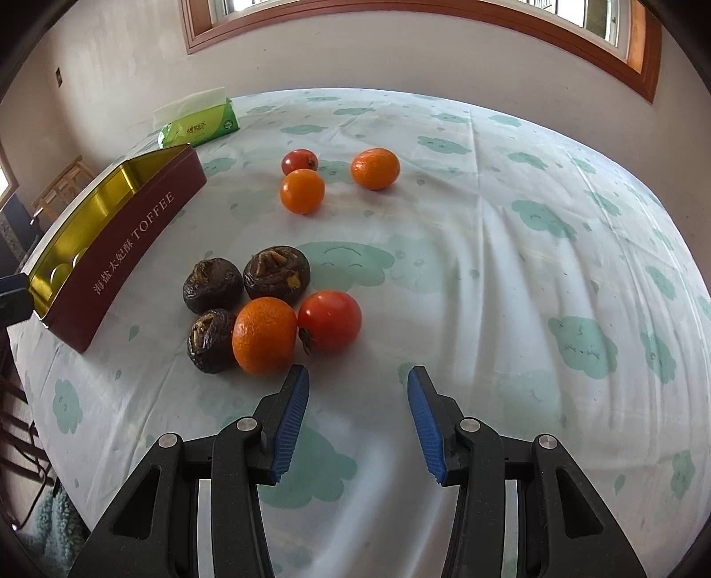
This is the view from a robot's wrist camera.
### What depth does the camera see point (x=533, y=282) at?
Roughly 160 millimeters.

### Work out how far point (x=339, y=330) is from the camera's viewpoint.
Roughly 125 millimeters.

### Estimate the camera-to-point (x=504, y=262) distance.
Roughly 169 millimeters.

